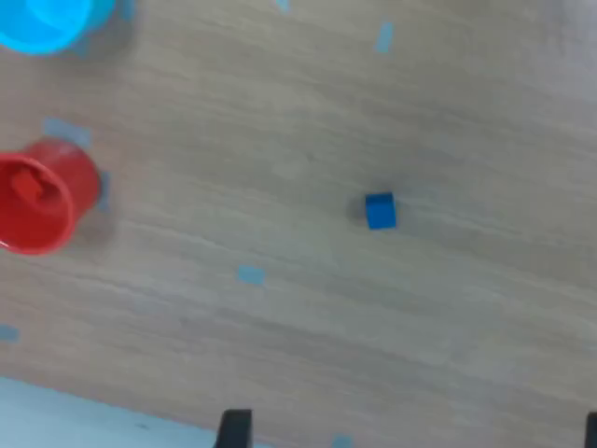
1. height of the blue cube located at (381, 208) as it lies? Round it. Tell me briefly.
It's 3 centimetres tall.
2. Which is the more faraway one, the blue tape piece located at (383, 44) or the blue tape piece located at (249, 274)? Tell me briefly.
That would be the blue tape piece located at (249, 274).
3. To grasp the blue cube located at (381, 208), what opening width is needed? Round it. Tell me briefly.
Around 3 centimetres across.
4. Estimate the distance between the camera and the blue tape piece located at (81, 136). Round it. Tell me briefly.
Approximately 53 centimetres.
